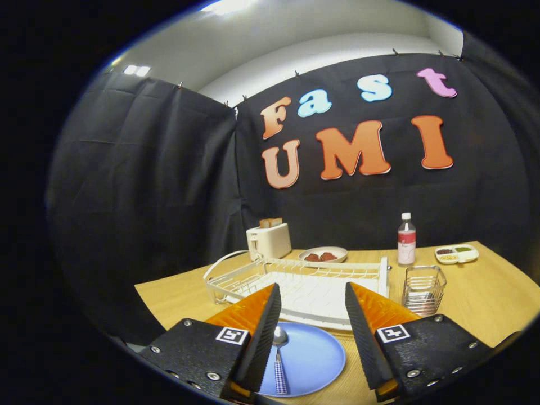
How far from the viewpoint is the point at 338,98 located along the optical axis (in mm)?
828

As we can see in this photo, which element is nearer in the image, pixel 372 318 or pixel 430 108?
pixel 372 318

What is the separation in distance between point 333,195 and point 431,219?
0.489 metres

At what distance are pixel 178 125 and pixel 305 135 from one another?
0.839 meters

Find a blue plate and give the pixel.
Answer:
[311,359]

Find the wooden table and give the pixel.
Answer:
(496, 298)

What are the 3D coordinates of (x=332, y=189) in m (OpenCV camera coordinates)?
(0.305, -0.077, 0.865)

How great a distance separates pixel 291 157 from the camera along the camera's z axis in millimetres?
1022

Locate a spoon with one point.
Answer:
(280, 378)

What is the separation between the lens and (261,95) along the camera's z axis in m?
1.217

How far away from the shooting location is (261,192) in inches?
45.95

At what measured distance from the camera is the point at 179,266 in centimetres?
94.3

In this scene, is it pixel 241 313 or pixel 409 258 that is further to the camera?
pixel 409 258

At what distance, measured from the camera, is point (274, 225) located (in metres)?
0.788

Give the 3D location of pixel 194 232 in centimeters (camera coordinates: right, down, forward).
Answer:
(-47.2, 19.7, 105.5)

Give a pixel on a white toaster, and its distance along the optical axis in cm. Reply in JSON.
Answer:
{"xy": [268, 239], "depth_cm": 71.2}

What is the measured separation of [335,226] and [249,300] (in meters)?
0.809

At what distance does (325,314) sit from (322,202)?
2.236 ft

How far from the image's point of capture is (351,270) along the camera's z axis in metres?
0.468

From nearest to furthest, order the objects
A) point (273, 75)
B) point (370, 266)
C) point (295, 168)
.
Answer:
point (370, 266) < point (295, 168) < point (273, 75)

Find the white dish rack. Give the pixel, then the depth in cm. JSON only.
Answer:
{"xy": [305, 279], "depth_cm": 47.9}

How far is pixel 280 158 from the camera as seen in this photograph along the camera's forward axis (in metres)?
1.075

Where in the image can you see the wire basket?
(423, 289)
